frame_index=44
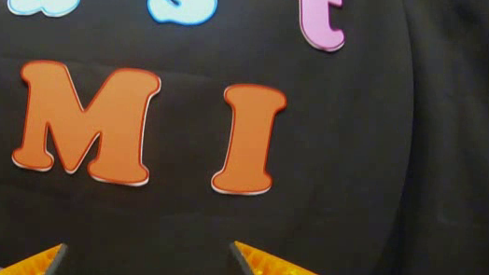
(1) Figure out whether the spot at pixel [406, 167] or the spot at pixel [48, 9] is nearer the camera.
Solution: the spot at pixel [48, 9]
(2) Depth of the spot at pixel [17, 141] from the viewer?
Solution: approx. 24.7 inches
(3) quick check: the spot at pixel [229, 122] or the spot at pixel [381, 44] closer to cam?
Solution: the spot at pixel [229, 122]
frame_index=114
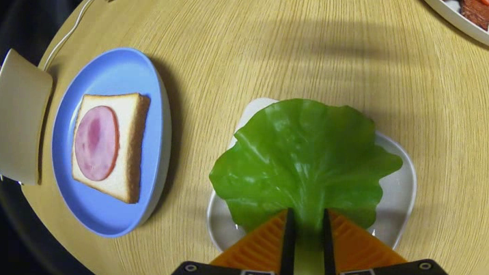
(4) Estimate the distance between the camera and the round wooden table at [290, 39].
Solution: approx. 7.3 inches
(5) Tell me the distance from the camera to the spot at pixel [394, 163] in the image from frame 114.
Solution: approx. 4.8 inches
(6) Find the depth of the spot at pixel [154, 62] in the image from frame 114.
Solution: approx. 8.9 inches
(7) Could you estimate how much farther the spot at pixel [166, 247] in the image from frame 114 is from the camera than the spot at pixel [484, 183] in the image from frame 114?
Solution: approx. 3.0 inches
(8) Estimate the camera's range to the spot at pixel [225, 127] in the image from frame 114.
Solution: approx. 7.2 inches
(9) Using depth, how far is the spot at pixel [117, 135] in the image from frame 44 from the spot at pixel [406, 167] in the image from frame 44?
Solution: approx. 34.5 inches
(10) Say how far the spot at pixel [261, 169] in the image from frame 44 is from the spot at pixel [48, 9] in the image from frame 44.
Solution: approx. 29.5 inches
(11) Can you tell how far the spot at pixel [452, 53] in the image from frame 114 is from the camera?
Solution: approx. 5.2 inches
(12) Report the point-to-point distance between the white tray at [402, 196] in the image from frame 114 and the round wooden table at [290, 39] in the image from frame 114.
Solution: approx. 7.1 inches
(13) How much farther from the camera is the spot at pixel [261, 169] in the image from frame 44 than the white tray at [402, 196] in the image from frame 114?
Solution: 25.5 inches
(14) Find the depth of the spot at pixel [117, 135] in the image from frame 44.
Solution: approx. 26.8 inches
